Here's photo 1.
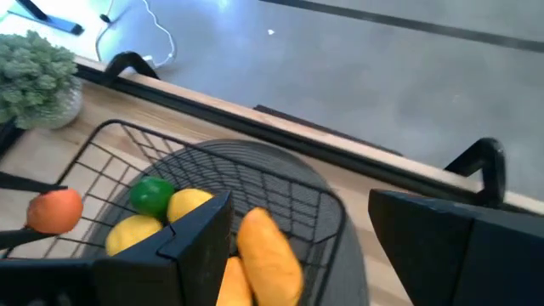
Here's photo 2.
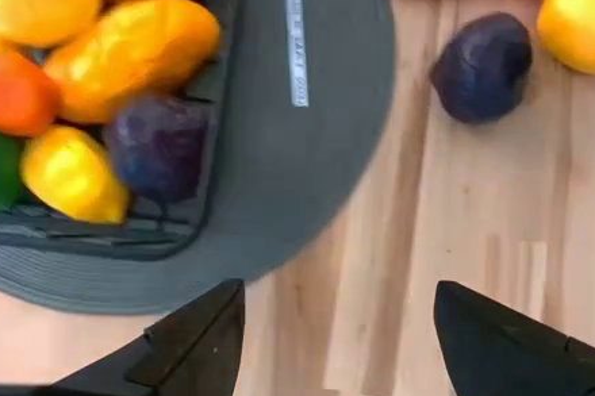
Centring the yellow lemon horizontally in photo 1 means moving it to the right.
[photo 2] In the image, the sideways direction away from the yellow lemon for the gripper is left.
